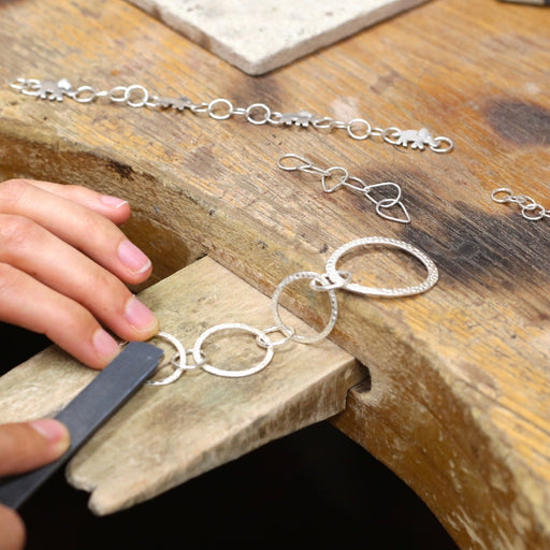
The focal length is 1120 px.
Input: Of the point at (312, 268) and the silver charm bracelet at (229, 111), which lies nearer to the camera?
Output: point at (312, 268)
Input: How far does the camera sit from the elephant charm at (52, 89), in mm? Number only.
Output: 472
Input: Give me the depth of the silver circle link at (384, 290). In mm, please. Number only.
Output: 388
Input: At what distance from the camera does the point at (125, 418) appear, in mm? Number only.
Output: 369
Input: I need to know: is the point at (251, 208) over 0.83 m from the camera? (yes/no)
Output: no
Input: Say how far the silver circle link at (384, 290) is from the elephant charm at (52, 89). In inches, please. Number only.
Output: 7.0
